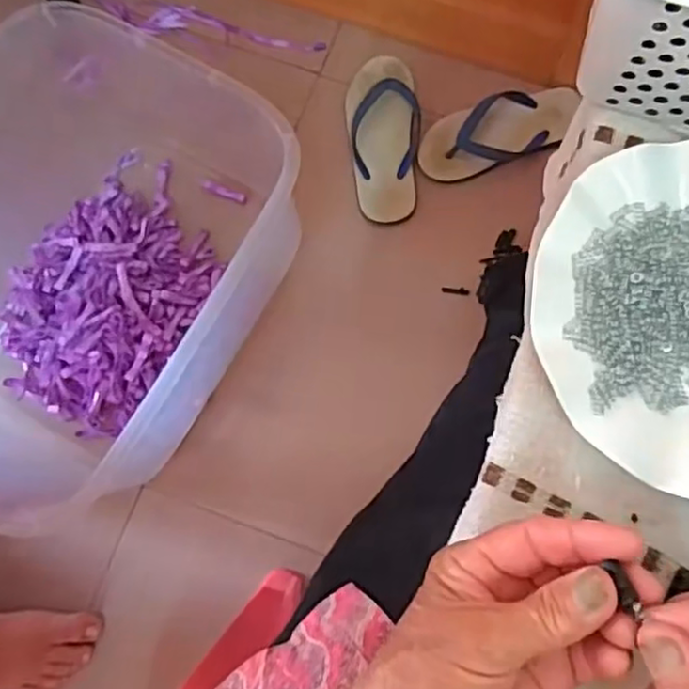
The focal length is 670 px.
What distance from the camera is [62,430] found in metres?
0.875

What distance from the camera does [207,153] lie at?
0.881m

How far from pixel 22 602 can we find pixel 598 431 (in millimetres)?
749

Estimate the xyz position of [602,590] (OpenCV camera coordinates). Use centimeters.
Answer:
(10.0, 9.4, 25.5)

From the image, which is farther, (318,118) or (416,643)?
(318,118)

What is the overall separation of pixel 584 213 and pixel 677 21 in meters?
0.100

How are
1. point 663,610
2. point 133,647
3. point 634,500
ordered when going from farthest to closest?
point 133,647
point 634,500
point 663,610

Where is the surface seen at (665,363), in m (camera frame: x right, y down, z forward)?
(0.167, 0.010, 0.334)

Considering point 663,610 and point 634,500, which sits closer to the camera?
point 663,610

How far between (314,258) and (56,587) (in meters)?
0.495

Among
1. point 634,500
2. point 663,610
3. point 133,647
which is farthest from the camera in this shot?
point 133,647

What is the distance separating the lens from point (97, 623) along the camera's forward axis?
823 mm

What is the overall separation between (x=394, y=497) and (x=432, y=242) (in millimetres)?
423

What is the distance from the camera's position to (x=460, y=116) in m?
0.857

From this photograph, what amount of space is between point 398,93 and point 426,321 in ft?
1.016

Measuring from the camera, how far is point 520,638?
0.871 feet

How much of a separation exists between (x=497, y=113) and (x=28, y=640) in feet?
2.750

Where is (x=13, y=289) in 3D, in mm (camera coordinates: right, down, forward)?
(-407, -71, 861)

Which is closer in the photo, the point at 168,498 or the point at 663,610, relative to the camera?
the point at 663,610

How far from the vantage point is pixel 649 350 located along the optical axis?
1.100ft

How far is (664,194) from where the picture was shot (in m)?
0.342

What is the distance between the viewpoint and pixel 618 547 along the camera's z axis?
0.875ft

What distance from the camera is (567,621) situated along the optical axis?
0.862ft
